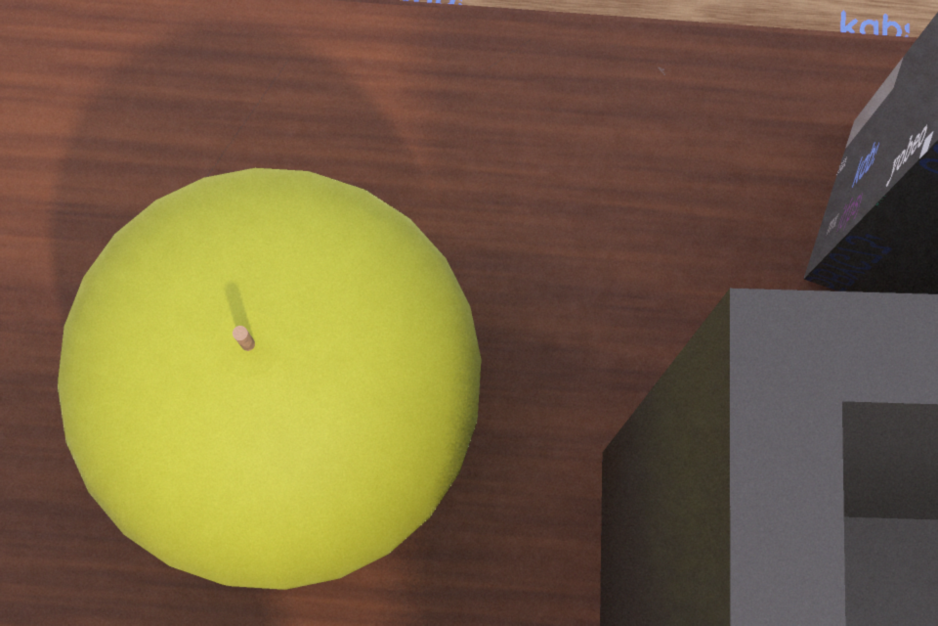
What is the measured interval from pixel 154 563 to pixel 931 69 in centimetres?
18.8

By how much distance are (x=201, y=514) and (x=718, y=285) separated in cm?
13.3

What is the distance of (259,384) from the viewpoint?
10.95 inches

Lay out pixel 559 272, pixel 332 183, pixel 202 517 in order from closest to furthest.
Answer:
pixel 202 517 < pixel 332 183 < pixel 559 272

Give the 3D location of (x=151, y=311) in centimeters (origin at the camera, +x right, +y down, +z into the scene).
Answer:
(-5.6, 0.0, 28.3)

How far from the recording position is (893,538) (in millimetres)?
345

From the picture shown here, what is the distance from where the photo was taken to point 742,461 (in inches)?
7.11

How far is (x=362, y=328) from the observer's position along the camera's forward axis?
0.931 feet

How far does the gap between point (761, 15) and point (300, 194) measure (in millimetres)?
811

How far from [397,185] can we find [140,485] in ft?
0.347

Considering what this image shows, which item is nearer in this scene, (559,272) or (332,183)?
(332,183)

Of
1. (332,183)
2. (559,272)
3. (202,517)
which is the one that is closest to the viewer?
(202,517)

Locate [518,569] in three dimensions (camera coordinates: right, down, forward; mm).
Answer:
(11, 55, 346)

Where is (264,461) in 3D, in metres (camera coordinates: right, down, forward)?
(-0.035, 0.026, 0.279)

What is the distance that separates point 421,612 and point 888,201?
131 millimetres

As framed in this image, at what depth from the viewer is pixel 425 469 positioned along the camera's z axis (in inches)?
11.60

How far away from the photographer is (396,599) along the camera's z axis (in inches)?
13.58

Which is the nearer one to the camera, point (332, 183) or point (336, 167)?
point (332, 183)

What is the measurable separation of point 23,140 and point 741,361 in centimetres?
22.8

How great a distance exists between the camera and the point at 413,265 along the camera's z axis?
0.296 metres

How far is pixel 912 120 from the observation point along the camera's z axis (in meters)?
0.288

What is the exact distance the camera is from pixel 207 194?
0.297 m
